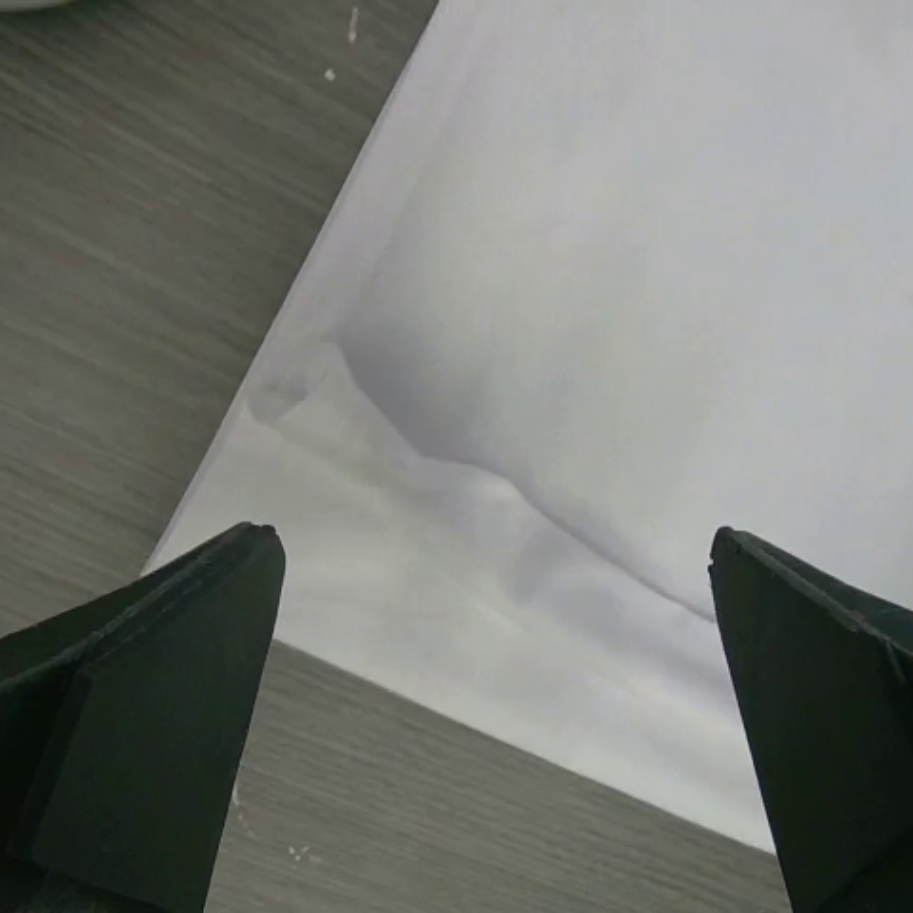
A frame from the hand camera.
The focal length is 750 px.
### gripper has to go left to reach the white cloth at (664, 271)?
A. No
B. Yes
A.

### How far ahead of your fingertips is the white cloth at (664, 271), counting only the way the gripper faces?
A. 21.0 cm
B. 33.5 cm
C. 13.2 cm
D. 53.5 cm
C.

